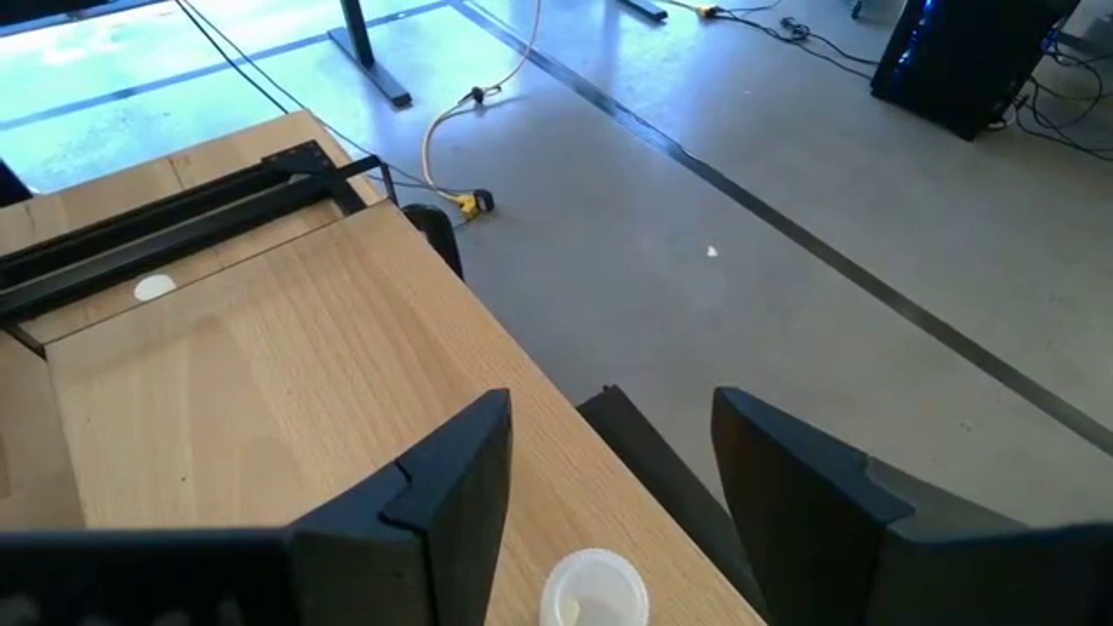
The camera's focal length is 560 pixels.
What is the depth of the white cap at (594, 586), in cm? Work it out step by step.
Physical size: about 3.0 cm
Edge pixels: (545, 586), (644, 586)
Apparent size = 644 - 545 = 99 px
Distance from the camera = focal length * physical size / apparent size = 560 * 3.0 / 99 = 17.0 cm
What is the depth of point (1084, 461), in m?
1.339
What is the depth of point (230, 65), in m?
2.504
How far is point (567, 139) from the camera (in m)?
2.195
